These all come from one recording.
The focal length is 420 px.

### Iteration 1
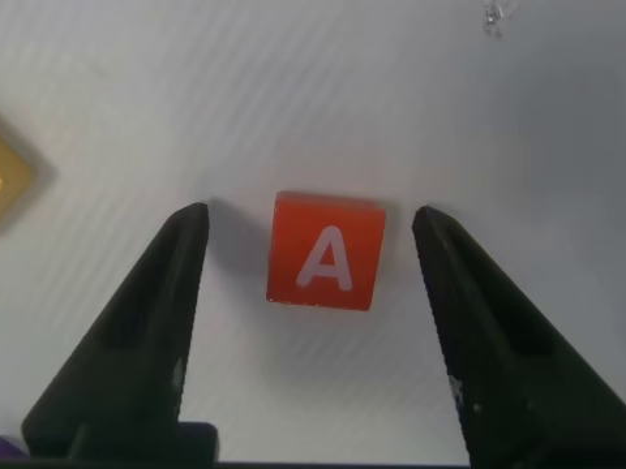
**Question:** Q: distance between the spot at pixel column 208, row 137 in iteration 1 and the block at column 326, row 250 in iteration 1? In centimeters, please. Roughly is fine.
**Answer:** 5


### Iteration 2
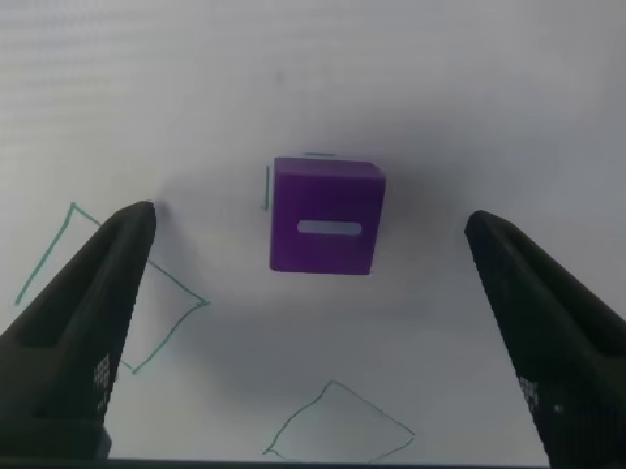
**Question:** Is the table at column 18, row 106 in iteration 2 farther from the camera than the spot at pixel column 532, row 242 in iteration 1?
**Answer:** nope

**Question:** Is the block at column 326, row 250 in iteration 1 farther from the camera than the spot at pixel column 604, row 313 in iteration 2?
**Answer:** yep

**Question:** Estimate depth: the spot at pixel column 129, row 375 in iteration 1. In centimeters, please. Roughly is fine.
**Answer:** 7

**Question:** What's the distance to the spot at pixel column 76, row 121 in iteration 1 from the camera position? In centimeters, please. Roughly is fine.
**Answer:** 12

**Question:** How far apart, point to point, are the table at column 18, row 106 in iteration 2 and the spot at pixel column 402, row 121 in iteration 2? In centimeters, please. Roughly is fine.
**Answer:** 11

